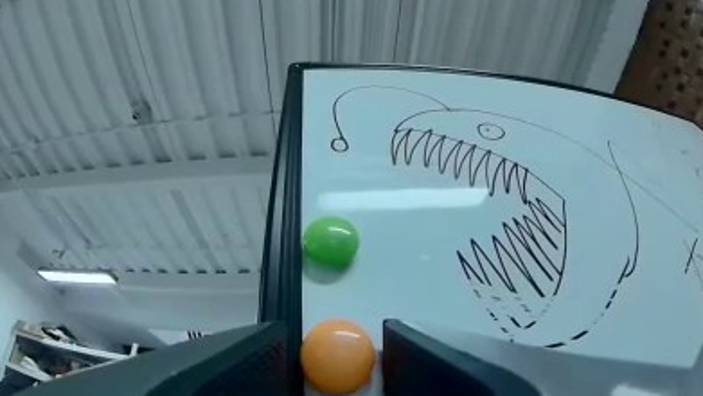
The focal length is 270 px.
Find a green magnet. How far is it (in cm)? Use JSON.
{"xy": [329, 245], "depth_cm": 13.7}
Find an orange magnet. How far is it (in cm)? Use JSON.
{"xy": [337, 355], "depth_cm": 10.8}
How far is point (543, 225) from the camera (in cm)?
15.6
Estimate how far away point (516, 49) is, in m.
1.427
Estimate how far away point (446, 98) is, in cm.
29.4
